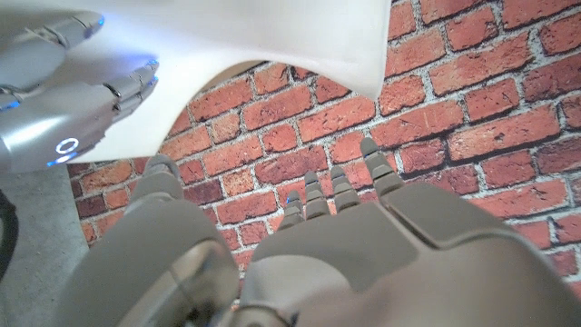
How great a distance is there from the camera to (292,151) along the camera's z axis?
511mm

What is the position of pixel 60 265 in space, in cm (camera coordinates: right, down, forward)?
(-75.2, 29.7, 67.4)

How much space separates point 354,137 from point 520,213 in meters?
0.367

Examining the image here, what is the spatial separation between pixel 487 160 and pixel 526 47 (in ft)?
0.678

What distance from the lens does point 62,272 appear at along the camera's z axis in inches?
26.50

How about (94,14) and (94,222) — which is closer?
(94,14)

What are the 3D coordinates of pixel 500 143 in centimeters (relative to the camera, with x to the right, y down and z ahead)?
(44.4, -4.9, 41.8)

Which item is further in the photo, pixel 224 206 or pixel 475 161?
pixel 224 206

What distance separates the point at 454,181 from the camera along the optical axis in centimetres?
44.2

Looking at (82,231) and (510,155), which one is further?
(82,231)

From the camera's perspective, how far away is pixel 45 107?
19.8 centimetres

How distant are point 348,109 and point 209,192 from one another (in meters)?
0.422

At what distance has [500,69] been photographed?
40.6cm

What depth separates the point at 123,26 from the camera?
0.850 feet

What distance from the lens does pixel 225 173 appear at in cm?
55.8

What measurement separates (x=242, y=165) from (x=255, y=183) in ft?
0.180

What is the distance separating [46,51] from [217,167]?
379 mm

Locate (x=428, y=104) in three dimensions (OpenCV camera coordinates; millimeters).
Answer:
(310, -127, 439)

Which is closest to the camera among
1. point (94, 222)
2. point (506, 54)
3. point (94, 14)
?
point (94, 14)

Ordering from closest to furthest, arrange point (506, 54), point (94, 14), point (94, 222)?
point (94, 14) → point (506, 54) → point (94, 222)

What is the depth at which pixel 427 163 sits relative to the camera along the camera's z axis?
450mm

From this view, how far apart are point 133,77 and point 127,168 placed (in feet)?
1.557

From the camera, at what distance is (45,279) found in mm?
635
